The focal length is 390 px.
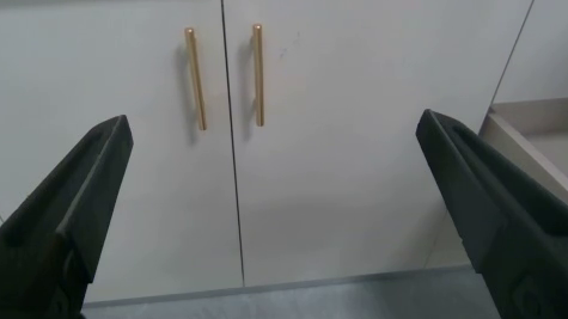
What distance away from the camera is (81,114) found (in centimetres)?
49.6

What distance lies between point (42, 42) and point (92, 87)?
0.076 metres

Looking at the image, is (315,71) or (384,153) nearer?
(315,71)

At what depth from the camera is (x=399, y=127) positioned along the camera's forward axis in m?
0.615

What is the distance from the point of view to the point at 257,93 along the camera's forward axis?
1.654ft

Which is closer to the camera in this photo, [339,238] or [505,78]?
[505,78]

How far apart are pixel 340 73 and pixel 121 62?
0.282 m

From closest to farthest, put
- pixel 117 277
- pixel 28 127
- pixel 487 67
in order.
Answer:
1. pixel 28 127
2. pixel 487 67
3. pixel 117 277

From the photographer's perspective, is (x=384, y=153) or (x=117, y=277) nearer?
(x=384, y=153)

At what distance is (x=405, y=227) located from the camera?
0.788 meters

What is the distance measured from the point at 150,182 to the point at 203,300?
44.2 centimetres

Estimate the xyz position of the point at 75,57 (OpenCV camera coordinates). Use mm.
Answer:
(-250, -122, 444)

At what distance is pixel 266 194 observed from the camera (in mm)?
659

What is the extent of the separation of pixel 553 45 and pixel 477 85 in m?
0.107

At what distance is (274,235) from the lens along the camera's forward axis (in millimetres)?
737

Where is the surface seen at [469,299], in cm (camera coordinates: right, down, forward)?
(42.7, 32.4, 96.4)

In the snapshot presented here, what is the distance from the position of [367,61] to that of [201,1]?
230 millimetres

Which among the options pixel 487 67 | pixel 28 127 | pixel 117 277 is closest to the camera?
pixel 28 127

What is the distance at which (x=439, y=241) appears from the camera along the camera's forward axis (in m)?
0.843

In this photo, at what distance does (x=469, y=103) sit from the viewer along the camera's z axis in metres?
0.610

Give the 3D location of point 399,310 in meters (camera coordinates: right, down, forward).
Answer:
(0.262, 0.344, 0.938)

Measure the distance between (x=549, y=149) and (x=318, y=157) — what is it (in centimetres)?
49.6

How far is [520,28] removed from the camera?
0.542 m
